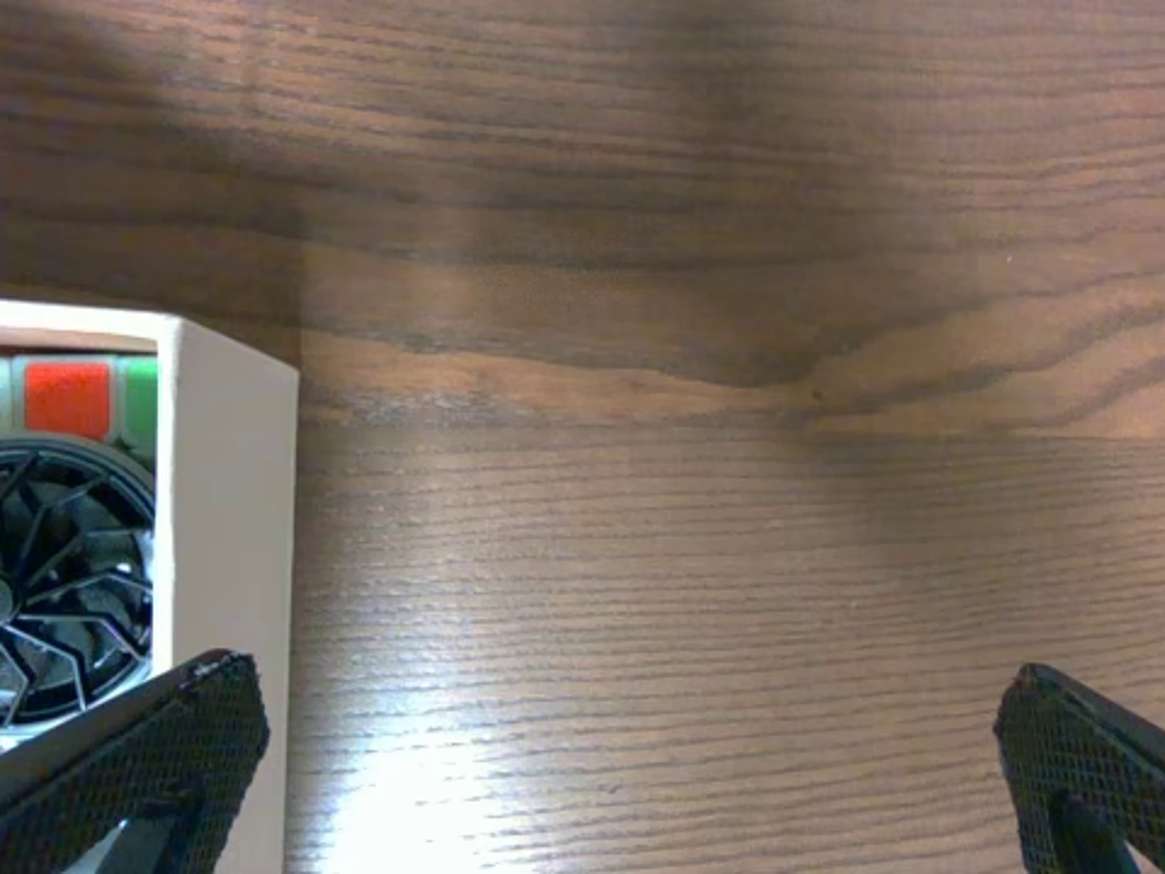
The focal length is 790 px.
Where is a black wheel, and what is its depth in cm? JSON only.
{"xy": [6, 547], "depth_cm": 13.1}
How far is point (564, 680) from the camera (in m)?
0.233
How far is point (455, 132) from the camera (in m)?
0.228
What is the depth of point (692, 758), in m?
0.241
